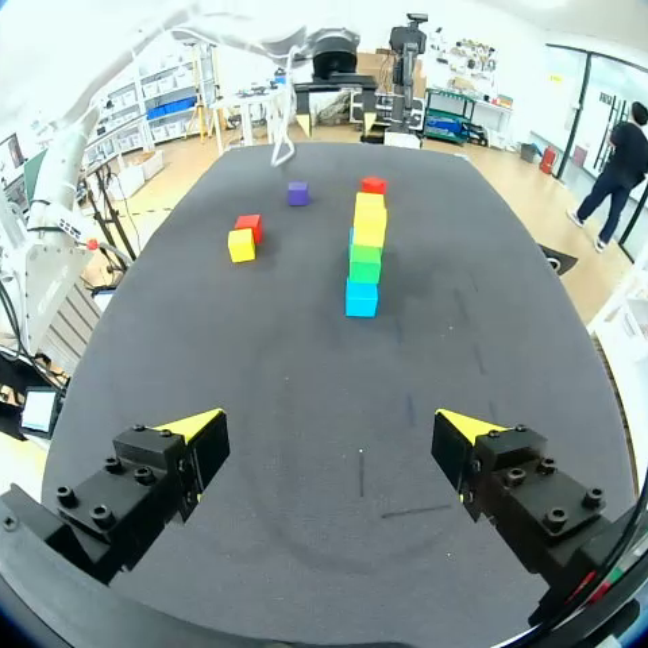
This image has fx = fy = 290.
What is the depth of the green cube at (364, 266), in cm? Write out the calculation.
True size ≈ 3.6 cm
Endpoints: (364, 283), (366, 246)
Size in the image = √((366 − 364)² + (283 − 246)²) = 37 px
Depth = focal length × true size / size in the image = 290 × 3.6 / 37 = 28.2 cm
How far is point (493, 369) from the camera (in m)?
0.262
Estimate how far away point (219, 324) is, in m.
0.289
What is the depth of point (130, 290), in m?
0.318
